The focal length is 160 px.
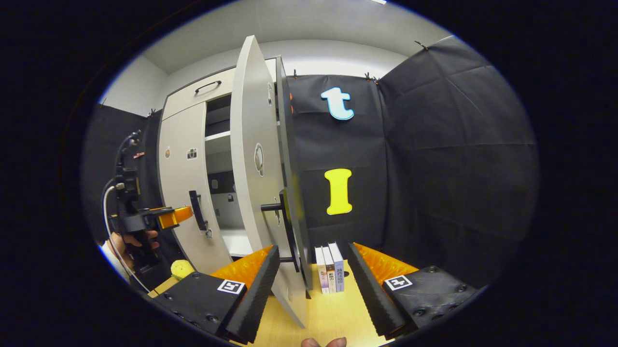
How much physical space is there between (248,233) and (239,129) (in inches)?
5.47

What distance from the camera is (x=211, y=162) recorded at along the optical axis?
70.8cm

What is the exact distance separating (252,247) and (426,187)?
836 millimetres

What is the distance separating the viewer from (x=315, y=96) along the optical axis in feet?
2.903

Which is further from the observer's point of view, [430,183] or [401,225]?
[401,225]

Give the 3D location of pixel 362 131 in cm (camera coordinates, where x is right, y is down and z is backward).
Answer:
(34.7, -34.4, -93.6)

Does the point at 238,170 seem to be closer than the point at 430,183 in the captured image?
Yes

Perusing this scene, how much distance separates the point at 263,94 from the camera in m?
0.276

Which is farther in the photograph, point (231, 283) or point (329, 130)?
point (329, 130)

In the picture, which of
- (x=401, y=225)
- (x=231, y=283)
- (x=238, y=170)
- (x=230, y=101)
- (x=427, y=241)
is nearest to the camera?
(x=231, y=283)

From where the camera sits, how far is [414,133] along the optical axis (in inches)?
27.02

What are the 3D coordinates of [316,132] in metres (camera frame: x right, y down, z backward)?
(0.036, -0.310, -0.901)

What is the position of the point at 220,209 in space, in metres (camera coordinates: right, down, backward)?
(-0.491, 0.204, -0.735)

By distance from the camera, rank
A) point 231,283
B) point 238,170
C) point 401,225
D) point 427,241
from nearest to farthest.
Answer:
point 231,283, point 238,170, point 427,241, point 401,225

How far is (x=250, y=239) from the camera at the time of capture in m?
0.165

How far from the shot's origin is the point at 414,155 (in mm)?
717

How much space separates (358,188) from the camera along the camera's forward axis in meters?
0.964

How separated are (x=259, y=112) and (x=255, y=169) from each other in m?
0.132

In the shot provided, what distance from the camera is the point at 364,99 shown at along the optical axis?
0.922m

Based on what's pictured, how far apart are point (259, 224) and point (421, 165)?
2.733 ft

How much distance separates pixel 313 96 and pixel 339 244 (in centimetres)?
114.3

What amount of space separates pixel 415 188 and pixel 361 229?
490 mm

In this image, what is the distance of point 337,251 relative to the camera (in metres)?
0.582
